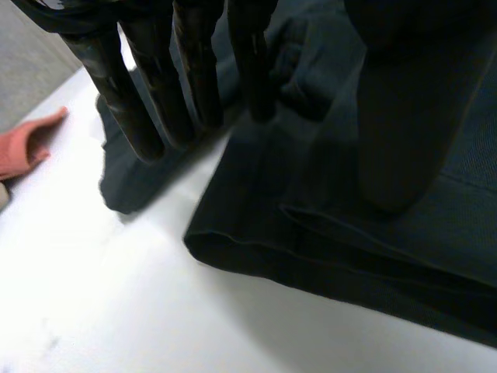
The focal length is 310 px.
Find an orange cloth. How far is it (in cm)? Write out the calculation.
Position in the image: (27, 144)
Endpoints: (24, 122), (40, 162)
Span in pixels = sqrt((40 - 24)**2 + (162 - 122)**2) = 43 px
Actual span ~ 5.6 cm
Depth = focal length * actual span / span in pixels = 310 * 5.6 / 43 = 40.4 cm
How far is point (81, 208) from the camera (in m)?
0.27
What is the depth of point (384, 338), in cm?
12.7
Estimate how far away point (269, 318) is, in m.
0.15
